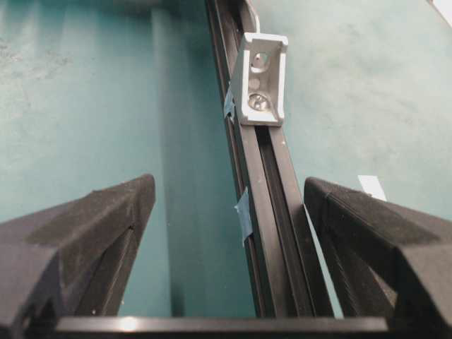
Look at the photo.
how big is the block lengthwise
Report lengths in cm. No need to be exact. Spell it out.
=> Four centimetres
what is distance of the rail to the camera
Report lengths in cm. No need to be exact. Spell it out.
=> Sixteen centimetres
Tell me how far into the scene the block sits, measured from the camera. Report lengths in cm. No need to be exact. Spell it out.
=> Twenty centimetres
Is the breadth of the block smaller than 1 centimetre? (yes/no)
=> No
